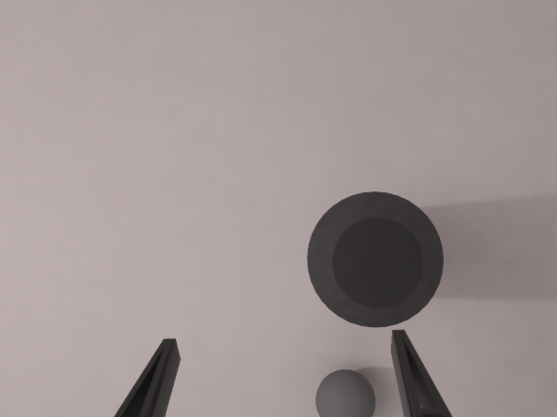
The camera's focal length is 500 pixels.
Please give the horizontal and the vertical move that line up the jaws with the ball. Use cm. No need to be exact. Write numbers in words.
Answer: right by three centimetres, down by sixteen centimetres
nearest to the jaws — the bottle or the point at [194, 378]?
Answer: the bottle
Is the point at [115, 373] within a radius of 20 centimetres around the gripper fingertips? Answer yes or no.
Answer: no
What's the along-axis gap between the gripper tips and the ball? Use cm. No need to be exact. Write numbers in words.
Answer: ten centimetres
